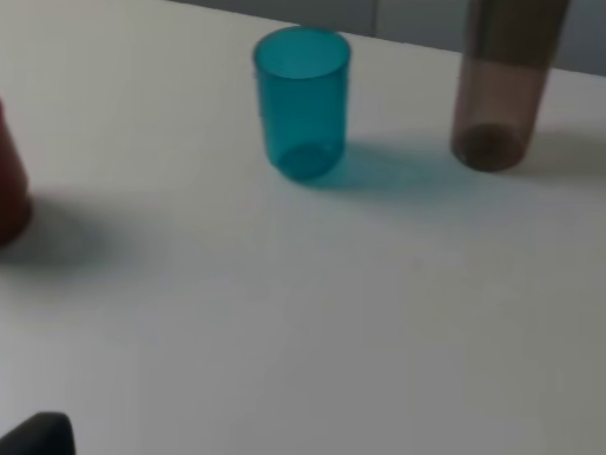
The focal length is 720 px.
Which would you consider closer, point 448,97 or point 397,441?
point 397,441

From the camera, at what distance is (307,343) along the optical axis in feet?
1.20

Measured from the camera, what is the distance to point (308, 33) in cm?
43.3

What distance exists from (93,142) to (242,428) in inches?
9.23

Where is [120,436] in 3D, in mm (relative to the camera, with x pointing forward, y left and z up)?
(333, 84, -96)

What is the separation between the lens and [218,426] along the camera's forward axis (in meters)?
0.34

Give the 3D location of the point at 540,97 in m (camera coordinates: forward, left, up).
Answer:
(0.424, -0.140, 0.077)

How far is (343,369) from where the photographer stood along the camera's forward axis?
1.160 feet

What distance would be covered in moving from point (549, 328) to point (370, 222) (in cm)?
11.8

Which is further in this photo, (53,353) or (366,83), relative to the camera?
(366,83)

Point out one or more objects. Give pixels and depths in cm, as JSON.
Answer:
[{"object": "teal cup", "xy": [301, 100], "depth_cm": 41.0}]

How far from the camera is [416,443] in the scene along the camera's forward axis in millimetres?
326

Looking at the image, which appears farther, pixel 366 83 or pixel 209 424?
pixel 366 83

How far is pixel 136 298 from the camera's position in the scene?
0.39m

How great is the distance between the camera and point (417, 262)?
0.40 metres

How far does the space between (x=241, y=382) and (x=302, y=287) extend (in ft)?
0.22

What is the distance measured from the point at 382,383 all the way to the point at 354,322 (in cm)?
3.9

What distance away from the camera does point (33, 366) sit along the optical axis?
0.36 meters
